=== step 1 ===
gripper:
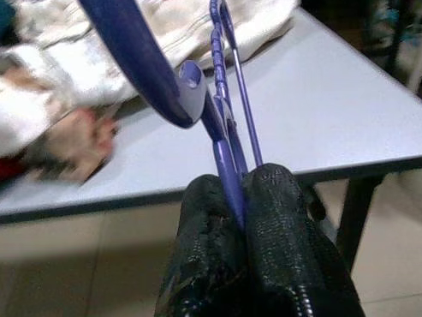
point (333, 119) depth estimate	14.2 inches.
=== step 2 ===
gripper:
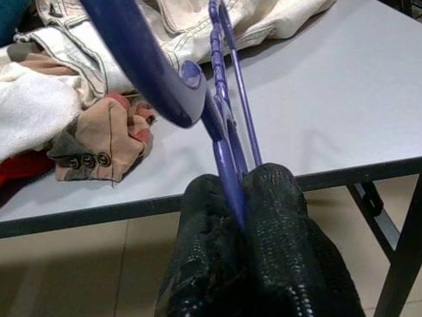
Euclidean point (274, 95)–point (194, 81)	10.3 inches.
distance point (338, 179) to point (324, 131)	1.8 inches.
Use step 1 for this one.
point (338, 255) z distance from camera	2.5 inches.
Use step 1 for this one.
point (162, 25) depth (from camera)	16.2 inches.
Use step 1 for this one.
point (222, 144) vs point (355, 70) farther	Point (355, 70).
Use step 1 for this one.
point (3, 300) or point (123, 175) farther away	Point (3, 300).
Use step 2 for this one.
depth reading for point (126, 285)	36.7 inches.
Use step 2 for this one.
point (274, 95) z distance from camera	12.7 inches.
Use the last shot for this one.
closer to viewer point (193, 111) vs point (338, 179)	Point (193, 111).
